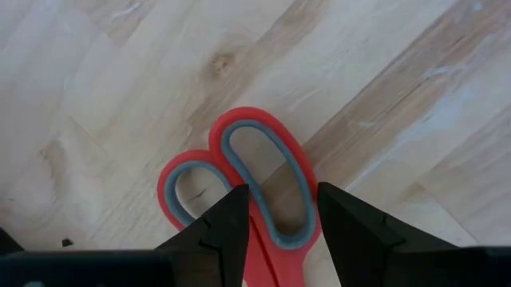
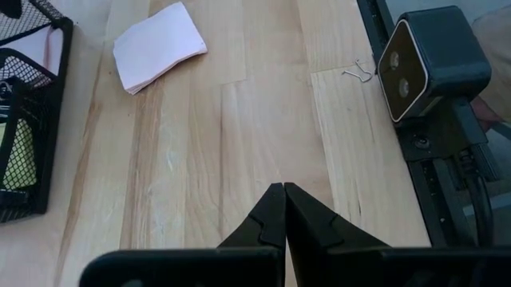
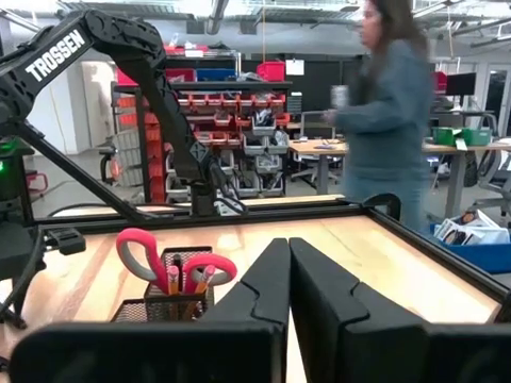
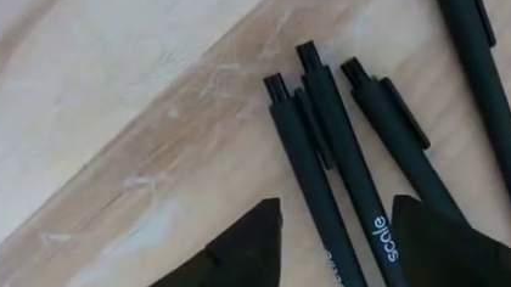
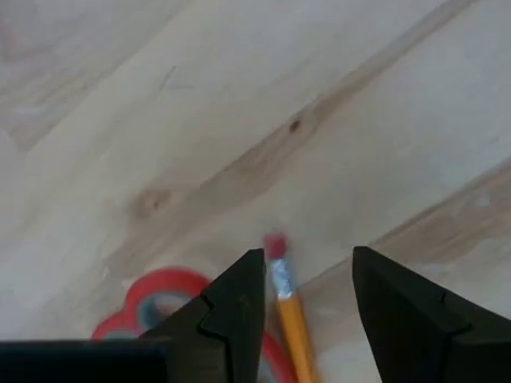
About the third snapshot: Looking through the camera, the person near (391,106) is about 1102mm away.
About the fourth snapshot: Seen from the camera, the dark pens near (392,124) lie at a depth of 132mm.
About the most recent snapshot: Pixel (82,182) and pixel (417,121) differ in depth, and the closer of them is pixel (417,121).
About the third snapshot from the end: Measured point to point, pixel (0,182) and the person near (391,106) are 1053mm apart.
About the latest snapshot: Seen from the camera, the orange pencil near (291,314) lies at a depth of 123mm.
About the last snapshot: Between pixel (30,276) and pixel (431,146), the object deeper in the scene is pixel (30,276).
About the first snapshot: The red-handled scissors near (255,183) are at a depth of 126mm.
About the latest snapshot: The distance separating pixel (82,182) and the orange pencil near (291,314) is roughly 87mm.
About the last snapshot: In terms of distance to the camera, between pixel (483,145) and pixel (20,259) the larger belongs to pixel (20,259).
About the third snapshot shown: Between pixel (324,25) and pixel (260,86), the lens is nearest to pixel (260,86).
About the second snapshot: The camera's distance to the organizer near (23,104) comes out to 202mm.
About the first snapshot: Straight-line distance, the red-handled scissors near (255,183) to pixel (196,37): 74mm.
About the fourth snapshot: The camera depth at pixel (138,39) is 133mm.
